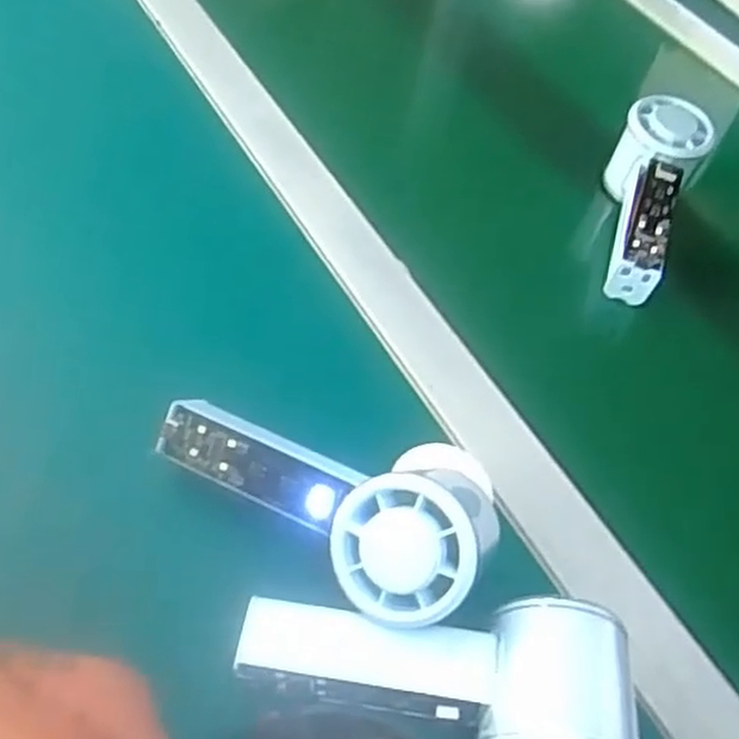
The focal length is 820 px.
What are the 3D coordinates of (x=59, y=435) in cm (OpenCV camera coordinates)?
(-39.9, 8.5, 105.6)

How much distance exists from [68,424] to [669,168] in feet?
2.667

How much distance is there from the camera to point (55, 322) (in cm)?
105.3

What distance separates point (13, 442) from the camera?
3.415 ft

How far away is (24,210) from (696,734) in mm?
939

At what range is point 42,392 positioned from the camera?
3.473 ft

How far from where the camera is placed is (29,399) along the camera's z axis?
3.430 feet

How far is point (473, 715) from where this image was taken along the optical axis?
30.6 centimetres

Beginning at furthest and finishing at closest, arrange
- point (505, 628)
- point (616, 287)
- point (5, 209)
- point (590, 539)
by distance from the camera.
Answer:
point (5, 209) → point (616, 287) → point (590, 539) → point (505, 628)

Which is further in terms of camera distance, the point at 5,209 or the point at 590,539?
the point at 5,209

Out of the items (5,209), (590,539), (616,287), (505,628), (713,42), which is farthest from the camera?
(5,209)

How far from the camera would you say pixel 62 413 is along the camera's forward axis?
41.71 inches

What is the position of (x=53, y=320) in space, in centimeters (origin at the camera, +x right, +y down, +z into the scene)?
(-40.6, -6.4, 105.2)

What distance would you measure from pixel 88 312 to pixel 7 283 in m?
0.103

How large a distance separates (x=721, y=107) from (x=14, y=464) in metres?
0.903

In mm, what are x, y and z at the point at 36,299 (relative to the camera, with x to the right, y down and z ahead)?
(-424, -89, 1044)

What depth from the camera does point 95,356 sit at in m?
1.068

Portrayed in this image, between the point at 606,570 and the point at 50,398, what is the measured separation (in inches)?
33.75

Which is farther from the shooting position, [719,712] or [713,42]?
[713,42]

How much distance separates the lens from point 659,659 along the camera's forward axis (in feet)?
1.180

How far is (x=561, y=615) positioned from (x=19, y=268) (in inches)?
35.72

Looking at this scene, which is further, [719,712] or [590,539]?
[590,539]

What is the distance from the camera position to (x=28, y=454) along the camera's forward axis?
1.043m
